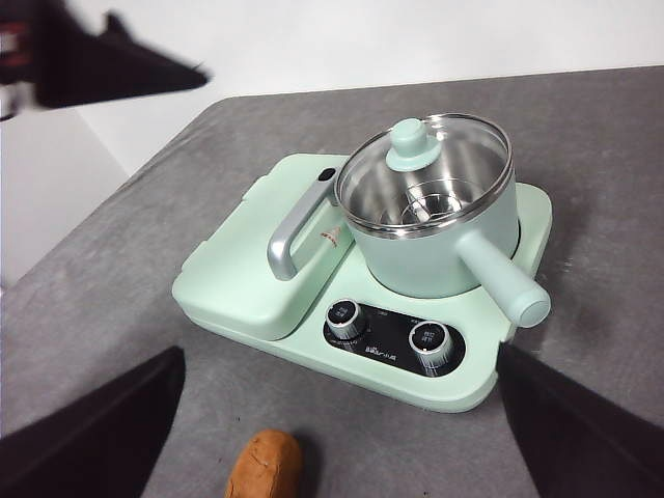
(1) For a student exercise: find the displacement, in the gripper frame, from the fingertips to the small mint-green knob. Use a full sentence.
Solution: To bring the fingertips to the small mint-green knob, the gripper must move 6.3 centimeters right, 0.8 centimeters up and 28.6 centimeters forward.
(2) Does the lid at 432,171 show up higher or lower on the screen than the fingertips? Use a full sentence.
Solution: In the photo, the lid at 432,171 appears higher than the fingertips.
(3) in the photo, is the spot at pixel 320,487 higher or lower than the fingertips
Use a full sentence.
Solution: The spot at pixel 320,487 is lower in the photo.
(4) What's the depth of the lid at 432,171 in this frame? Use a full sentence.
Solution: As far as I can tell, the lid at 432,171 is 41.9 centimeters from the camera.
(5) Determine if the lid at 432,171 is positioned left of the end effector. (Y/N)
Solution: N.
